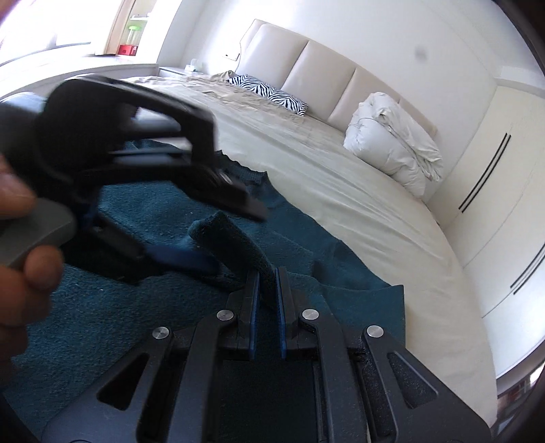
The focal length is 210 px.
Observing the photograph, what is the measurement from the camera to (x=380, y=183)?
945 mm

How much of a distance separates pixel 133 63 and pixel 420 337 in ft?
8.733

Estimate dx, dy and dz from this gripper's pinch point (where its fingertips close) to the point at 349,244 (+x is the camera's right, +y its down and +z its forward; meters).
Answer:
(0.187, 0.019, 0.319)

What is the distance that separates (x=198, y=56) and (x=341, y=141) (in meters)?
1.838

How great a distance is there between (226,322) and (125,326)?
0.176m

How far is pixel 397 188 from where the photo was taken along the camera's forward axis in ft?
3.512

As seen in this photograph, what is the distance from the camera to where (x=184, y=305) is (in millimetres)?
208

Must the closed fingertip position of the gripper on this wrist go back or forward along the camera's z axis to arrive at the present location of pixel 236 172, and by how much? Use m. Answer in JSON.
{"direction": "forward", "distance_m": 0.333}

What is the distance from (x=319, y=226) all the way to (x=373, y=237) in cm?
21.8

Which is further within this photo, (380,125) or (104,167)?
(380,125)

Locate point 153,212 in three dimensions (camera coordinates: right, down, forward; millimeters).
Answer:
(-168, -12, 284)

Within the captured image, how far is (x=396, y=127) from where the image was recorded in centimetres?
97.8

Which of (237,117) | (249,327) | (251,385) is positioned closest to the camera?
(249,327)

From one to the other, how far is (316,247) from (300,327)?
11.90 inches

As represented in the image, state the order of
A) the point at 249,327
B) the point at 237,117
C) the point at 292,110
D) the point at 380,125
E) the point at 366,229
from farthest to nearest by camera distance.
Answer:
the point at 292,110, the point at 380,125, the point at 237,117, the point at 366,229, the point at 249,327

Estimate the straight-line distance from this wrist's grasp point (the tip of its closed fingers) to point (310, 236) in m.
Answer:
0.271

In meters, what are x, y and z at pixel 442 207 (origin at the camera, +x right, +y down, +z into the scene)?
(1.858, -0.129, 1.638)

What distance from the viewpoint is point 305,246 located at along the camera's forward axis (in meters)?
0.363

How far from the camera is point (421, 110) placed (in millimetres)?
1408

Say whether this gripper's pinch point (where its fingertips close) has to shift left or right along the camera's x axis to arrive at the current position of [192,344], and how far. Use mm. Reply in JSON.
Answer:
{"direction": "left", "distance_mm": 27}

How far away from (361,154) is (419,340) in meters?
1.093

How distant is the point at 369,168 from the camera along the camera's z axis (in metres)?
1.088

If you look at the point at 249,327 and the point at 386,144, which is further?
the point at 386,144

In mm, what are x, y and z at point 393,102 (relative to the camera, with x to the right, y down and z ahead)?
(867, -800, 1067)

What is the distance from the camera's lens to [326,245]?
377 mm

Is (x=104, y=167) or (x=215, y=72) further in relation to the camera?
(x=215, y=72)

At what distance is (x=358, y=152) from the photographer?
1153 millimetres
